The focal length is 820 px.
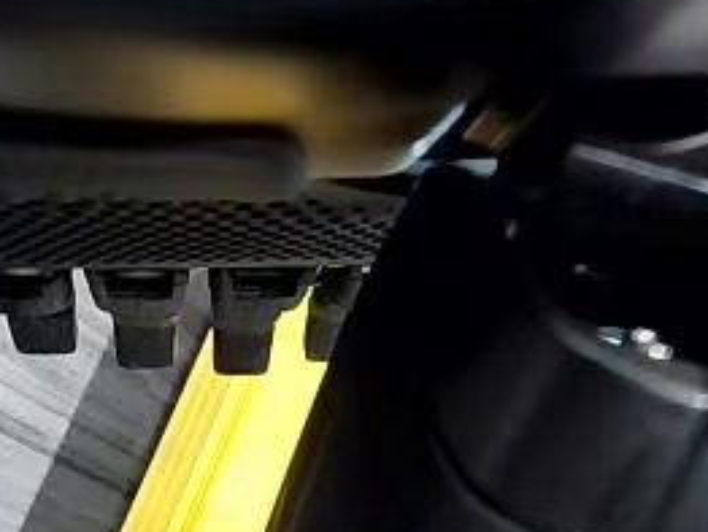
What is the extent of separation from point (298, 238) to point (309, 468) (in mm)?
39

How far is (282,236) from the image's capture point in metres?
0.101

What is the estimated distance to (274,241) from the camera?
103mm

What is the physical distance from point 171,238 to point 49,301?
82 mm

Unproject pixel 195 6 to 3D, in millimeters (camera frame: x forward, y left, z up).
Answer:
(49, 9, 14)

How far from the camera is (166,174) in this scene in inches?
2.57

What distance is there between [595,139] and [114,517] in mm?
739

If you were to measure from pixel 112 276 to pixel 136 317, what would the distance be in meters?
0.019

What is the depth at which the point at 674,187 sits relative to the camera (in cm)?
6.2

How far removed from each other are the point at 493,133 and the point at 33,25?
0.032m

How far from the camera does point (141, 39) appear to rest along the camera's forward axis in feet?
0.166

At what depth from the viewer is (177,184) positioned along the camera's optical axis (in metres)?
0.067

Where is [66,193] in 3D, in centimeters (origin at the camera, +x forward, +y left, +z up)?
(6.8, 2.4, 0.6)

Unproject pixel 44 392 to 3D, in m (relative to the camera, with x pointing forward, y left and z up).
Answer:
(0.659, 0.261, -0.104)

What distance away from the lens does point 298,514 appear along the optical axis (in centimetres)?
6.8

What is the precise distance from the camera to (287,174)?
0.067 m

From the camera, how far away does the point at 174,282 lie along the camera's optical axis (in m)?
0.165
